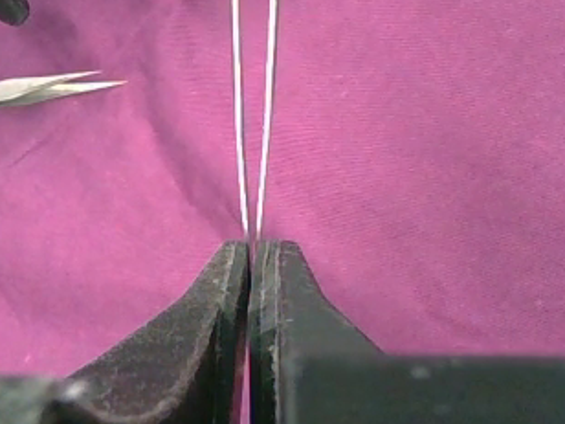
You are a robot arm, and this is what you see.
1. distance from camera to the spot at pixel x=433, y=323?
About 24.9 centimeters from the camera.
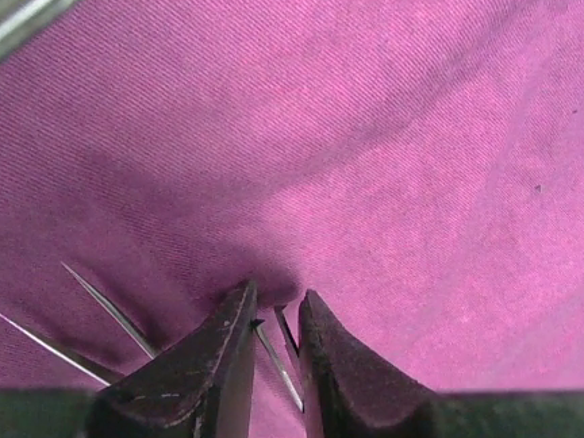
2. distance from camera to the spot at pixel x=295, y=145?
About 12.5 centimeters from the camera.
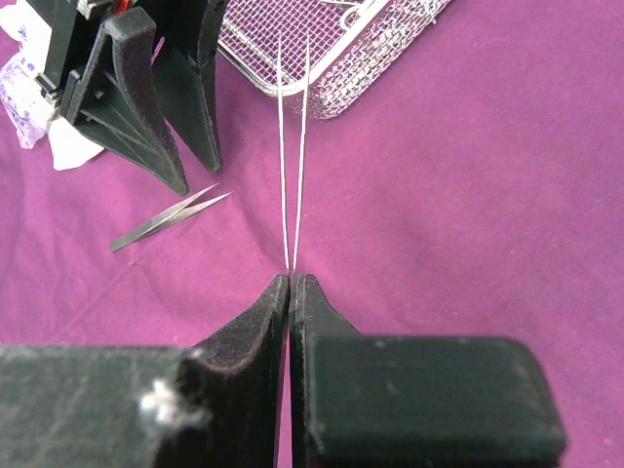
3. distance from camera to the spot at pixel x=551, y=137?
About 22.8 centimeters from the camera.
